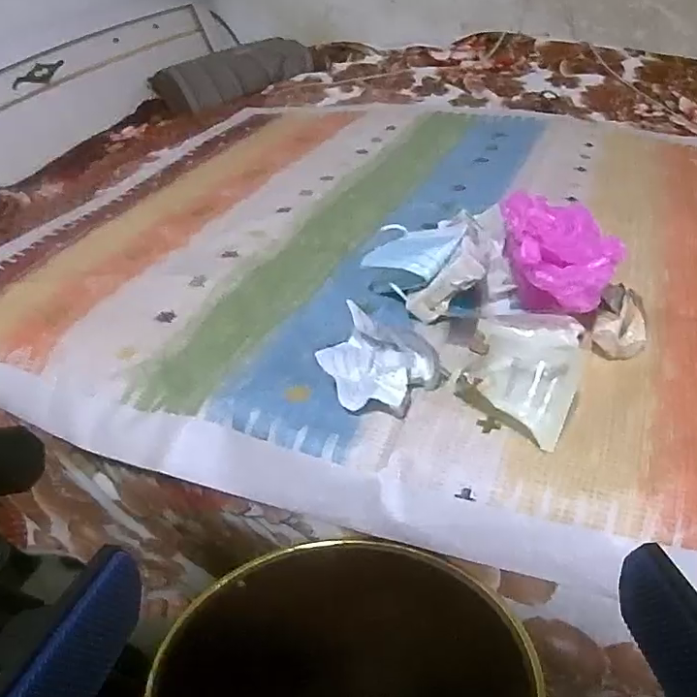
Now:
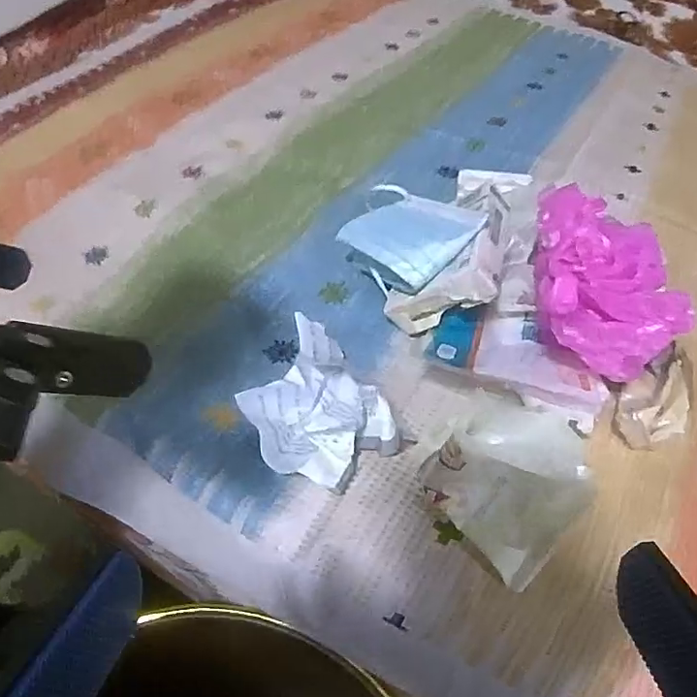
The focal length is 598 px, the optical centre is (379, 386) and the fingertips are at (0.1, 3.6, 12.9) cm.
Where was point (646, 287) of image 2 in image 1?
[585, 236]
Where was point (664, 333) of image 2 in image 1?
[607, 265]
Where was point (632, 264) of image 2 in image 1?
[572, 225]
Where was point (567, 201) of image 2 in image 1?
[520, 199]
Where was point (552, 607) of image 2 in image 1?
[579, 460]
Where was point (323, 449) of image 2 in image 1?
[384, 385]
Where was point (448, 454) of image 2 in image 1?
[474, 381]
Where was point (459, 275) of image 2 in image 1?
[456, 264]
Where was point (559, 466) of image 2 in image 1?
[564, 357]
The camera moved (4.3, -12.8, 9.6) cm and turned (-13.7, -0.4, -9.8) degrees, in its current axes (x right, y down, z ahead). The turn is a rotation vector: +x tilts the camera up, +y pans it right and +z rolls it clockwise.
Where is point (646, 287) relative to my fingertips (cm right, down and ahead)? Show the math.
In image 1: (585, 236)
Lens distortion: significant, but it mostly cancels in the depth
Corrected for the turn = (585, 236) rotated by (13.7, 0.4, 9.8) degrees = (646, 114)
Shift in y = 114 - 287 = -173 px
Pixels from centre = 114 - 386 = -272 px
Depth = (focal length * move down - pixels from centre * move ahead) / shift = (598 * (-12.8) - (-272) * 9.6) / (-173) = (-7654.4 - (-2611.2)) / (-173) = -5043.2 / (-173) = 29.2 cm
Right of the camera: about 14.1 cm
Down from the camera: about -5.2 cm
Offset = (right, down, depth) - fingertips = (14.1, -5.2, 29.2) - (0.1, 3.6, 12.9) = (14.0, -8.8, 16.3) cm
Between the fingers? no
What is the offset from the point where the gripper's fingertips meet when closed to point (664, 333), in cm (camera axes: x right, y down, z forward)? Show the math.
In image 1: (607, 265)
Lens distortion: significant, but it mostly cancels in the depth
Corrected for the turn = (607, 265) rotated by (13.7, 0.4, 9.8) degrees = (660, 152)
Shift in y = 152 - 333 = -181 px
Pixels from centre = 152 - 386 = -234 px
Depth = (focal length * move down - pixels from centre * move ahead) / shift = (598 * (-12.8) - (-234) * 9.6) / (-181) = (-7654.4 - (-2246.4)) / (-181) = -5408 / (-181) = 29.9 cm
Right of the camera: about 15.6 cm
Down from the camera: about -2.9 cm
Offset = (right, down, depth) - fingertips = (15.6, -2.9, 29.9) - (0.1, 3.6, 12.9) = (15.5, -6.5, 17.0) cm
Between the fingers? no
